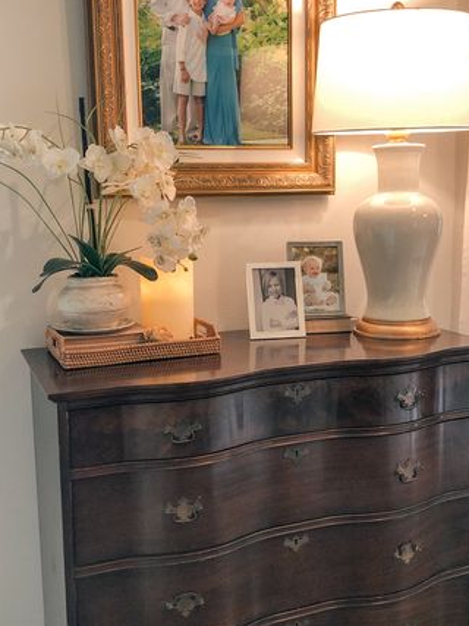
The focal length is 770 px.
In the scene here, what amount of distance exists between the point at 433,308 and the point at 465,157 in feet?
1.52

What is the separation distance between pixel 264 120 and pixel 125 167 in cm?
53

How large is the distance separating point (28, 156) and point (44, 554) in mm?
952

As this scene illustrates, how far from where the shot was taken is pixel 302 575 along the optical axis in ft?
5.55

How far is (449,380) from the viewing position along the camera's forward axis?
177 centimetres

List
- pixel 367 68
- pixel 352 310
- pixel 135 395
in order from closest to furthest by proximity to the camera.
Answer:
pixel 135 395 < pixel 367 68 < pixel 352 310

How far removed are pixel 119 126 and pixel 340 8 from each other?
74 cm

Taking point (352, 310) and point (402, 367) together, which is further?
point (352, 310)

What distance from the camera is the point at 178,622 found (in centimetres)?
157

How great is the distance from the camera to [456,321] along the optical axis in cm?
233

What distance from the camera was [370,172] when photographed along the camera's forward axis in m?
2.18

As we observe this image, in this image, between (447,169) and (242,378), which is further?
(447,169)

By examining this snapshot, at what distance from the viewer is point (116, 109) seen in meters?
1.86

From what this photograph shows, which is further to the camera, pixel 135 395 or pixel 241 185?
pixel 241 185

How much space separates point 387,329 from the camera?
187cm

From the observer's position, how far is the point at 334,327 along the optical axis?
1.97 metres

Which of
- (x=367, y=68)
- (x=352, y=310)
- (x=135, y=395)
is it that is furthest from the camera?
(x=352, y=310)

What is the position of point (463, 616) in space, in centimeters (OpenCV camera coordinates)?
(57, 76, 189)

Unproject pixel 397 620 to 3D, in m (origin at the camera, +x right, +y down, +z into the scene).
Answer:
(0.38, 0.72, 1.79)

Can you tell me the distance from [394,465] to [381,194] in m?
0.66

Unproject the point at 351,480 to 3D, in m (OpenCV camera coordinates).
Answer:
(0.26, 0.37, 1.70)

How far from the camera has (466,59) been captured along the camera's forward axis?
1.81 metres

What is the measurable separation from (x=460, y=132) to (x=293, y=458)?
1.19m
